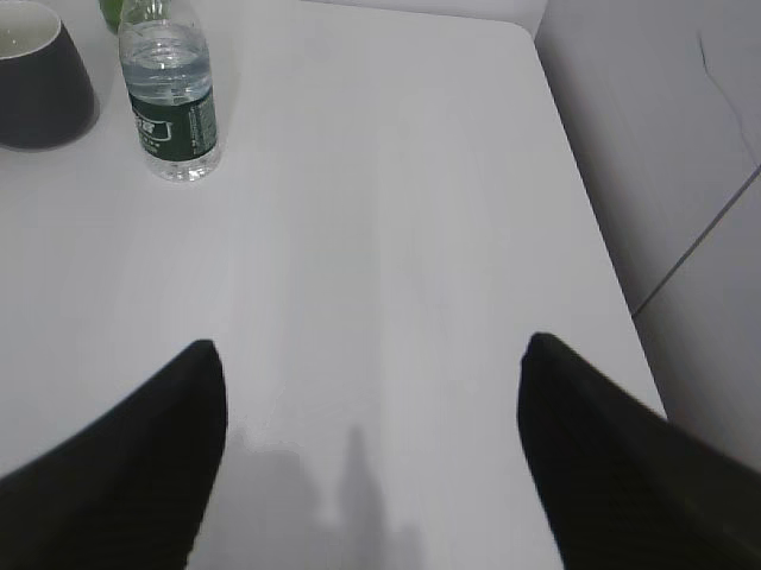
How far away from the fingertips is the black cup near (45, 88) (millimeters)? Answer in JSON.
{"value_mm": 405}
